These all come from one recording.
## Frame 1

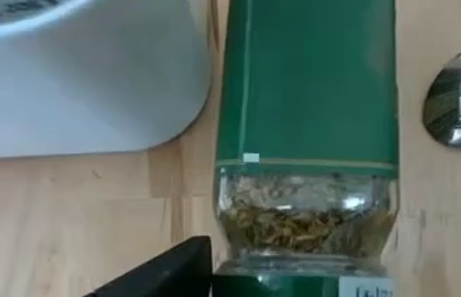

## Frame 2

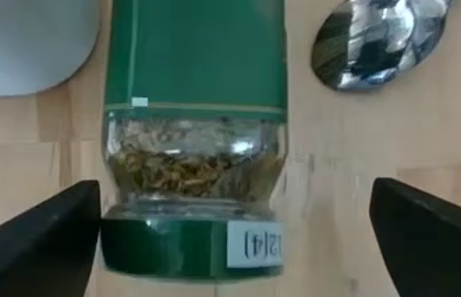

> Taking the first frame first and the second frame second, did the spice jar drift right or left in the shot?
Left
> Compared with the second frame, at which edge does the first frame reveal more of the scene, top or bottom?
Top
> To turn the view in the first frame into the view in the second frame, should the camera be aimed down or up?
Down
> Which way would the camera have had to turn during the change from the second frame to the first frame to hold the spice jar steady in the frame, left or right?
Right
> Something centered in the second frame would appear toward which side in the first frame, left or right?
Right
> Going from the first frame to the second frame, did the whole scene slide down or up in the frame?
Up
